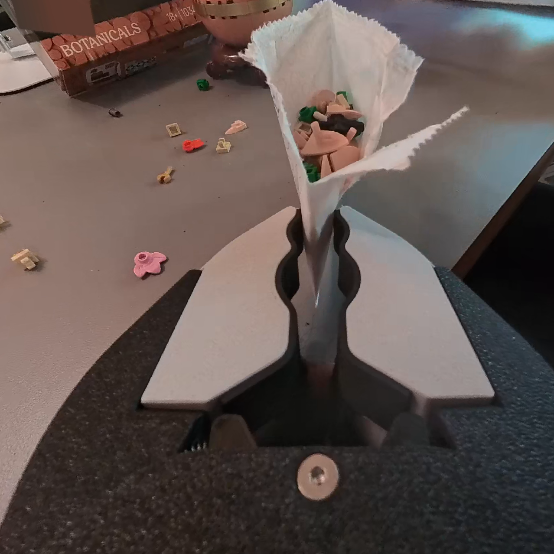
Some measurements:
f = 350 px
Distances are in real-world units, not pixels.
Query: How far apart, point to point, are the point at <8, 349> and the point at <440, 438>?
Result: about 7.0 in
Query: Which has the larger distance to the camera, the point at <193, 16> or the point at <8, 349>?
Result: the point at <193, 16>
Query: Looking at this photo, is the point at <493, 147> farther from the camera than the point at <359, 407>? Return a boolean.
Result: true
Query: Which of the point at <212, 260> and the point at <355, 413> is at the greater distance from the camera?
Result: the point at <355, 413>
